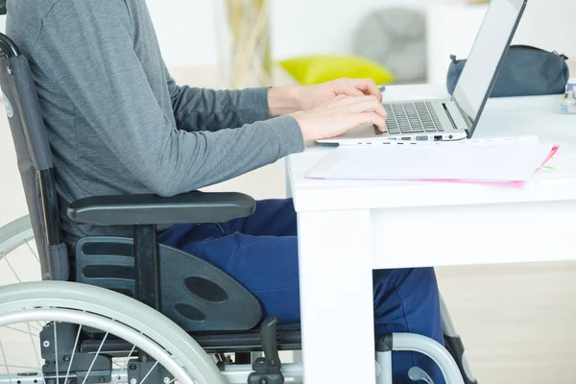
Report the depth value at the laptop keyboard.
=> 6.9 feet.
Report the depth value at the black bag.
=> 7.7 feet.
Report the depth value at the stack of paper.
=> 6.0 feet.
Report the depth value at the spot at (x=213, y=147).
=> 6.2 feet.
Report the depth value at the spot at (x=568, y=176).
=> 5.7 feet.
